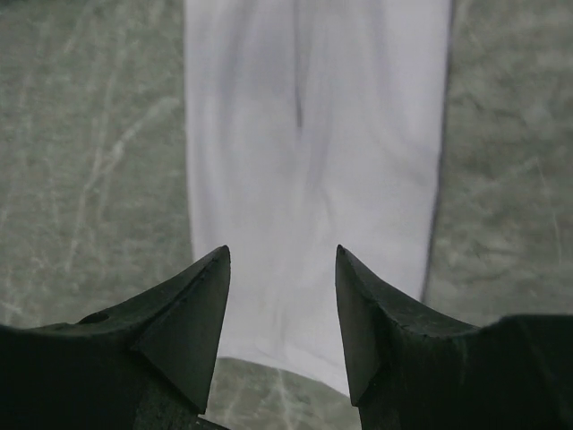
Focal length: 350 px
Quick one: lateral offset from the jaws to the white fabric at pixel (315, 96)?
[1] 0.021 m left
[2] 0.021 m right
2
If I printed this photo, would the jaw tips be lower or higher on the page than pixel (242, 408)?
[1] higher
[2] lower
1
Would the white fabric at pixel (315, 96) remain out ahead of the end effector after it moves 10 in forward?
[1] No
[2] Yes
1
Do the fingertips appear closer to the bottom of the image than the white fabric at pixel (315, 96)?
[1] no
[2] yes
2
